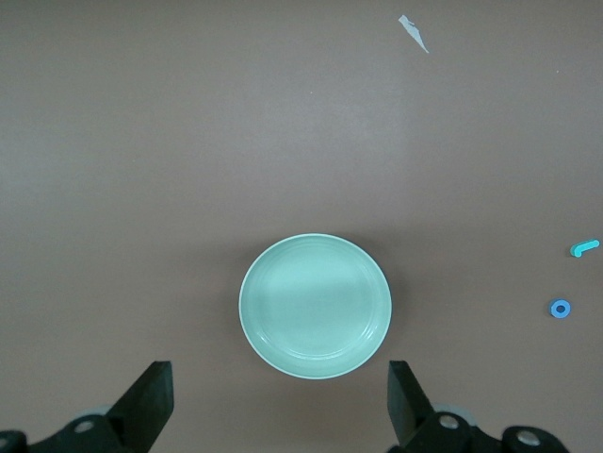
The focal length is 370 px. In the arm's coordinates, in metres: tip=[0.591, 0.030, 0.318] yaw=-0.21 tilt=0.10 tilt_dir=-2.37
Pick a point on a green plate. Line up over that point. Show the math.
Green plate: at (315, 301)
Going straight down, the gripper lands at: (309, 238)
Gap right in the picture ≈ 0.004 m
Gap up in the picture ≈ -0.089 m
Picture right, in the arm's axes = (cos(yaw), sin(yaw)) = (cos(-0.21), sin(-0.21)) = (0.978, -0.208)
Picture up, in the arm's axes = (-sin(yaw), cos(yaw)) = (0.208, 0.978)
Move = gap right × picture right + gap up × picture up = 0.004 × (0.978, -0.208) + (-0.089) × (0.208, 0.978) = (-0.015, -0.088) m
New position = tip + move = (0.591, 0.030) + (-0.015, -0.088) = (0.576, -0.058) m
Length of the move = √((-0.015)² + (-0.088)²) = 0.089 m
Lined up before the move (within 0.02 m)? 0.089 ≥ 0.02, so no
